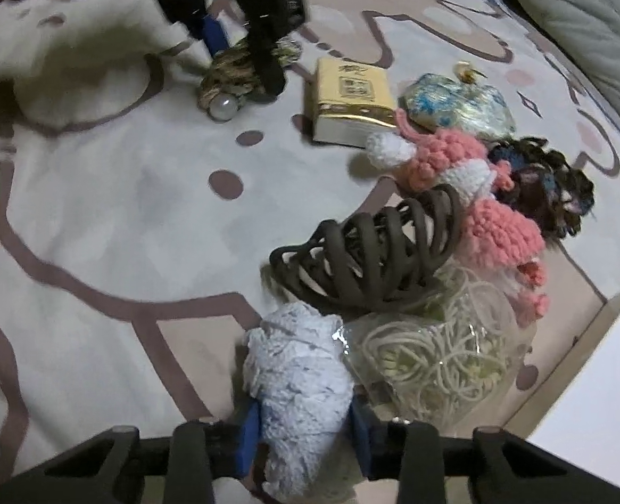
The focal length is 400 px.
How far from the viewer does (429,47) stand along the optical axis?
371 millimetres

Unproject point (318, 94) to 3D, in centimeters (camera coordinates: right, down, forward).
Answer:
(0.6, -10.7, 25.5)

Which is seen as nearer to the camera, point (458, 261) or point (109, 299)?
point (109, 299)

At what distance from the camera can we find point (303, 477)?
11.2 cm

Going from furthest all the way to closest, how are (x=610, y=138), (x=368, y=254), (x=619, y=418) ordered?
(x=610, y=138) → (x=619, y=418) → (x=368, y=254)

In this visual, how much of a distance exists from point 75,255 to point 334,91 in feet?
0.628

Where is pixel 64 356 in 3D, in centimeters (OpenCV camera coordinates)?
(-11.4, 4.4, 15.3)

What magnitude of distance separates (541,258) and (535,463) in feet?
0.805

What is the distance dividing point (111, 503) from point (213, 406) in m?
0.120

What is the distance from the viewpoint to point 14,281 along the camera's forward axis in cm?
16.2

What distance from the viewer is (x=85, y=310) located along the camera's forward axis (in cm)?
16.9

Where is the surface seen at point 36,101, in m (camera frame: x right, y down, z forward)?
(-0.195, -0.117, 0.224)

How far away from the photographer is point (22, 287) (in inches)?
6.37

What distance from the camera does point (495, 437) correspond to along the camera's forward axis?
0.079 meters

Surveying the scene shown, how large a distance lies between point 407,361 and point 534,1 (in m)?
0.722

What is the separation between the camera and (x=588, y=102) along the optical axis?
1.345ft

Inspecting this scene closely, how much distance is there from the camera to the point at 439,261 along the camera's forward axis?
0.193 metres

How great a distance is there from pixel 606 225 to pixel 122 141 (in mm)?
422

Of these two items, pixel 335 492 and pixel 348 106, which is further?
pixel 348 106

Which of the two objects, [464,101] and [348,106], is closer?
[348,106]

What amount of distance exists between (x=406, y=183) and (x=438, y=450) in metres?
0.203

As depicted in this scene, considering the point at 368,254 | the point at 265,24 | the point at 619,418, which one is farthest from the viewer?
the point at 619,418

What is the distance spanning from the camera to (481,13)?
45.2 cm
